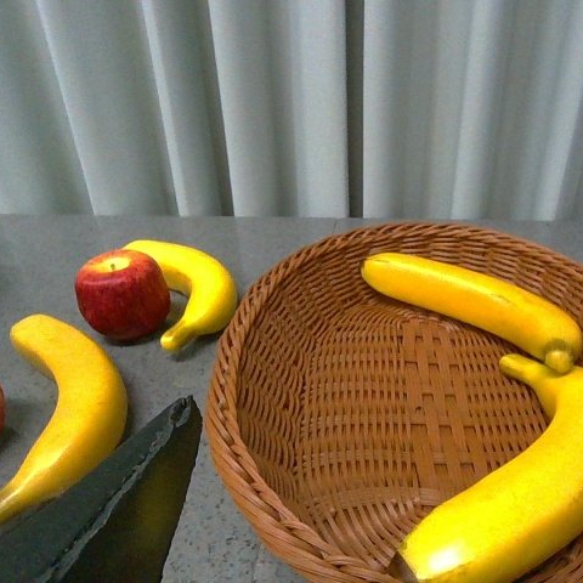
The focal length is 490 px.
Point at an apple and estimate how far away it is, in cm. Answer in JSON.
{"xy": [124, 296], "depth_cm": 36.3}
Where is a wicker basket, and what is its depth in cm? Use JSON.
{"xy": [358, 406], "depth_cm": 30.9}
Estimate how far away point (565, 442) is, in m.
0.229
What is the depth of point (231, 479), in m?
0.196
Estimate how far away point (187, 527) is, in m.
0.250
